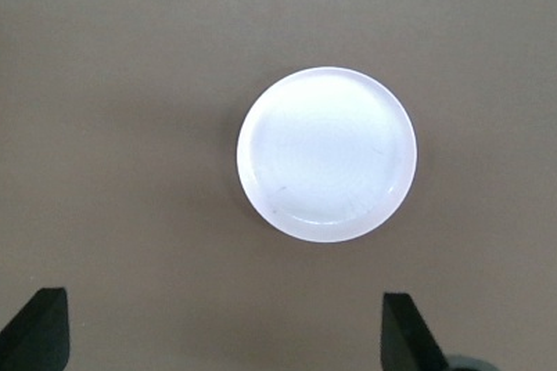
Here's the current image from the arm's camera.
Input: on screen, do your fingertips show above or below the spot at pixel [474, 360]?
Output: above
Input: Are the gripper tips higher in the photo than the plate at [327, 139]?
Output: no
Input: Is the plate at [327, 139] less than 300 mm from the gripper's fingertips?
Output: no
